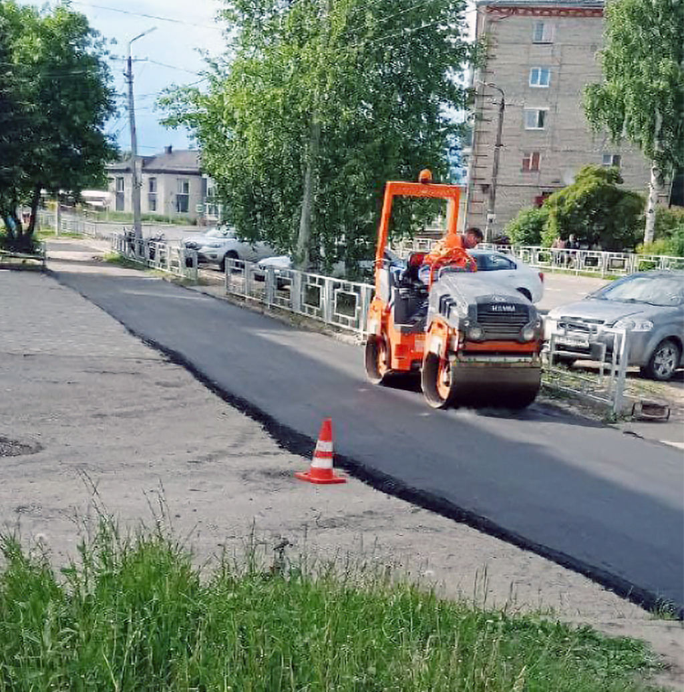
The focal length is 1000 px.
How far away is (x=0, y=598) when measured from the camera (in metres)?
4.12

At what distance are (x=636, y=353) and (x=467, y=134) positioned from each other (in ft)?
35.6

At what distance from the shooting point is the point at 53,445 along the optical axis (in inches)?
344

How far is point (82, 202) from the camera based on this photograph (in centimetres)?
3853

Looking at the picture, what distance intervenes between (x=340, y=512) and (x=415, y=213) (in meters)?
17.0

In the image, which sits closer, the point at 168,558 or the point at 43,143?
the point at 168,558

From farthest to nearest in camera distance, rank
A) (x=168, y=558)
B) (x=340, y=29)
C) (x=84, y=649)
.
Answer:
1. (x=340, y=29)
2. (x=168, y=558)
3. (x=84, y=649)

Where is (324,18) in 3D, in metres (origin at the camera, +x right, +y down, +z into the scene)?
(-0.39, -7.14, 21.73)

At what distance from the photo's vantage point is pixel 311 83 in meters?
21.5

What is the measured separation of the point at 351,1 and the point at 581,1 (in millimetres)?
39249

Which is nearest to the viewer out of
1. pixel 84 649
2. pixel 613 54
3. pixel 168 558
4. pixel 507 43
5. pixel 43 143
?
pixel 84 649

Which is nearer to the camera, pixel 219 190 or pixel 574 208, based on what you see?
pixel 219 190

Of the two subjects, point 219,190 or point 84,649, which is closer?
point 84,649

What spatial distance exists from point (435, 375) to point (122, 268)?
82.0ft

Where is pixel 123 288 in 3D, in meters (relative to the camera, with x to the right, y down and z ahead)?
(-5.75, -1.52, 26.27)

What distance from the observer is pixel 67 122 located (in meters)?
35.5

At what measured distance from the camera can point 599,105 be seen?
141 feet

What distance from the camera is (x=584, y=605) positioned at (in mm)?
5715

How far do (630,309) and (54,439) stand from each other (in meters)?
9.45

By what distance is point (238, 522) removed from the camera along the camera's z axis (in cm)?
675

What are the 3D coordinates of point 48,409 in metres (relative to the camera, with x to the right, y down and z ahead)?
(-3.04, 0.65, 10.30)

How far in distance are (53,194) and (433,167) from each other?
19156 millimetres

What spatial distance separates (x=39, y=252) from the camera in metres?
36.2
